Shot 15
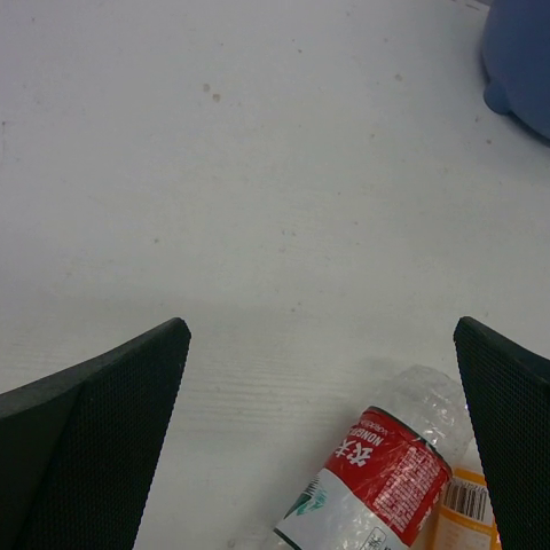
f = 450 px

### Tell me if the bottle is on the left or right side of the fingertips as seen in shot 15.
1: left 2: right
2: right

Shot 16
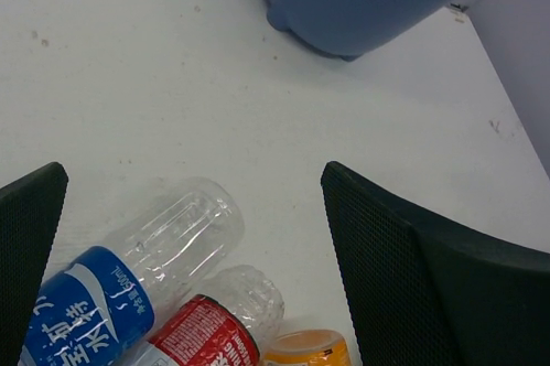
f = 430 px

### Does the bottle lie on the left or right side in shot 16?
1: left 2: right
1: left

